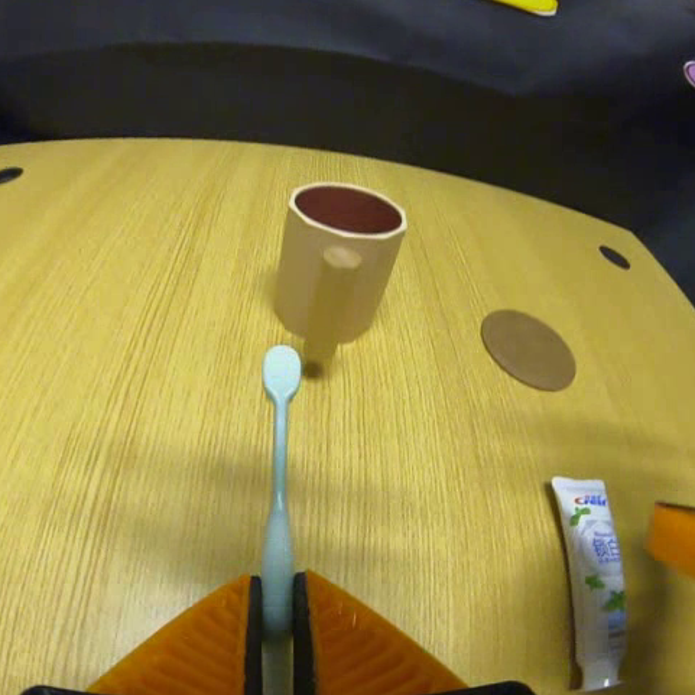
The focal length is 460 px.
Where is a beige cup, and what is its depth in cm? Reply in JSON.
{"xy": [359, 223], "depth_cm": 30.3}
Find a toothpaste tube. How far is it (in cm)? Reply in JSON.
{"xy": [596, 572], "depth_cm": 19.5}
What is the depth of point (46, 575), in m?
0.20
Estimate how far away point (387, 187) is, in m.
0.49
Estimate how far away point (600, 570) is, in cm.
19.5
